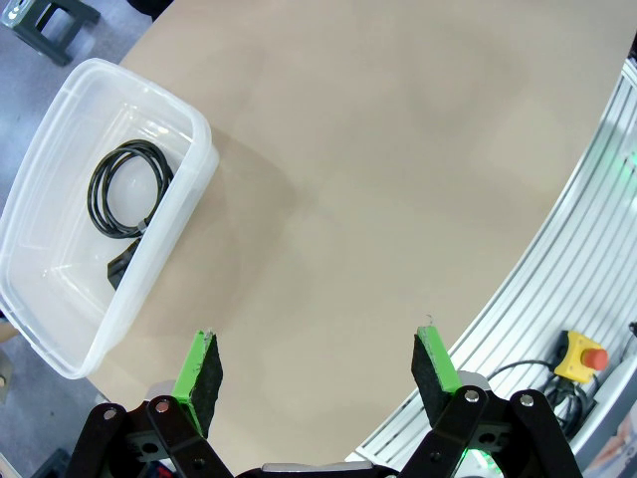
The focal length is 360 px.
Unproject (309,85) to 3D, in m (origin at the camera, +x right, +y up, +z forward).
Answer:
(-0.010, 0.197, 0.414)

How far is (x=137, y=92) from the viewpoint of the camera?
13.37 inches

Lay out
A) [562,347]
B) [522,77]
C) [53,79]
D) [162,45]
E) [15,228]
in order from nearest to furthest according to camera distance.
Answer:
[15,228]
[522,77]
[162,45]
[562,347]
[53,79]

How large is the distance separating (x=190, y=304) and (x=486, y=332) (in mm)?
469

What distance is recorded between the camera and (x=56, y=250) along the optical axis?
42.0 centimetres

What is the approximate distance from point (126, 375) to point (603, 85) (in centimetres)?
83.4

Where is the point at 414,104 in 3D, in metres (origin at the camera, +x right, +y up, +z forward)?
(0.119, 0.172, 0.407)

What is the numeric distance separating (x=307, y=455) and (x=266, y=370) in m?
0.136

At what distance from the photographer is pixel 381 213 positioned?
414 millimetres

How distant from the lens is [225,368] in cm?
43.0

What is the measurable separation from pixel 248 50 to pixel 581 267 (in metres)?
0.662

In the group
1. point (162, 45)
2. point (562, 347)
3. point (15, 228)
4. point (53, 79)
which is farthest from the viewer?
point (53, 79)

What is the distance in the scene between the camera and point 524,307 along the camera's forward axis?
55.1cm

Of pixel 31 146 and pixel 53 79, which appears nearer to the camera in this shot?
pixel 31 146

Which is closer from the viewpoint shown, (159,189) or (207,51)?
(159,189)

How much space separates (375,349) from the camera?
419mm

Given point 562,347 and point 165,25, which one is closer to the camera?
point 165,25

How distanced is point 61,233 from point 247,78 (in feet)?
1.096

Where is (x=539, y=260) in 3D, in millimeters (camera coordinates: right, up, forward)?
(388, -26, 546)

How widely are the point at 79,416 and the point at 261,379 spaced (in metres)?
1.612

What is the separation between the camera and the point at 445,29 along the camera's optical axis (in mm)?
401

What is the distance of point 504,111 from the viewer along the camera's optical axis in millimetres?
400

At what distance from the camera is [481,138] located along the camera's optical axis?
1.325ft
